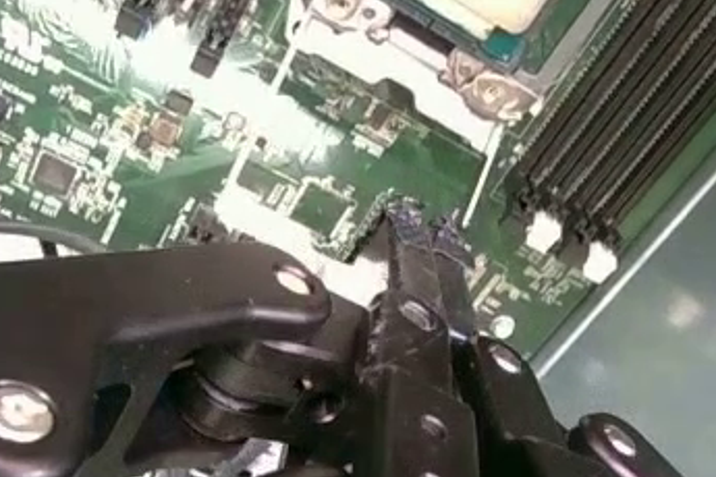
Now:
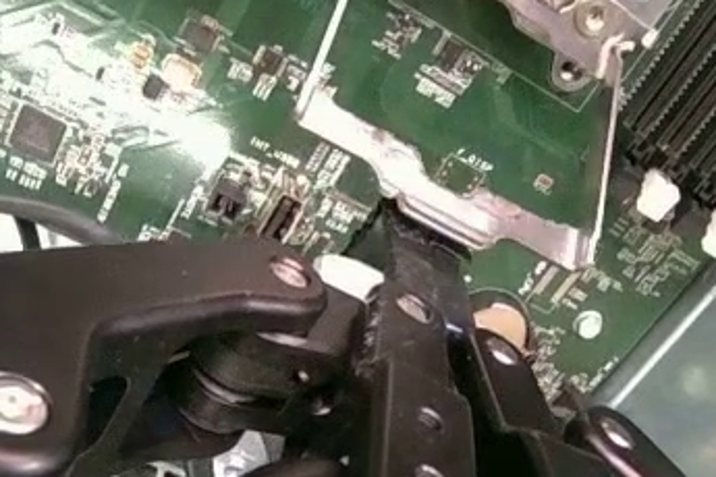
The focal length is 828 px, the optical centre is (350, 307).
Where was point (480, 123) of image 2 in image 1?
[405, 169]
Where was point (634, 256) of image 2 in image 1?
[538, 272]
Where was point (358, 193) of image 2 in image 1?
[310, 223]
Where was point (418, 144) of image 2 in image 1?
[355, 185]
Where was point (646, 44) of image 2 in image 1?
[534, 112]
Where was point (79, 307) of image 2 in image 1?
on the gripper
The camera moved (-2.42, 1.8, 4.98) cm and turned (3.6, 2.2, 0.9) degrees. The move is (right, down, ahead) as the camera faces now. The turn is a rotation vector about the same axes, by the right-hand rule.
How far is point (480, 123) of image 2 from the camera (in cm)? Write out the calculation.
Same point in image 1: (405, 169)
Lens distortion: small
Corrected for the turn = (405, 169) rotated by (-3.6, -2.2, -0.9) degrees = (371, 222)
Parallax in x = 371 - 480 = -109 px
Pixels from centre = 371 - 350 = 21 px
Depth = (focal length * move right - pixels from centre * move ahead) / parallax = (828 * (-2.42) - 21 * 4.98) / (-109) = (-2003.76 - 104.58) / (-109) = -2108.34 / (-109) = 19.3 cm
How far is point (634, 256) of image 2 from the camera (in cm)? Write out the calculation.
Same point in image 1: (538, 272)
Lens distortion: small
Corrected for the turn = (538, 272) rotated by (-3.6, -2.2, -0.9) degrees = (505, 321)
Parallax in x = 505 - 634 = -129 px
Pixels from centre = 505 - 350 = 155 px
Depth = (focal length * move right - pixels from centre * move ahead) / parallax = (828 * (-2.42) - 155 * 4.98) / (-129) = (-2003.76 - 771.9) / (-129) = -2775.66 / (-129) = 21.5 cm
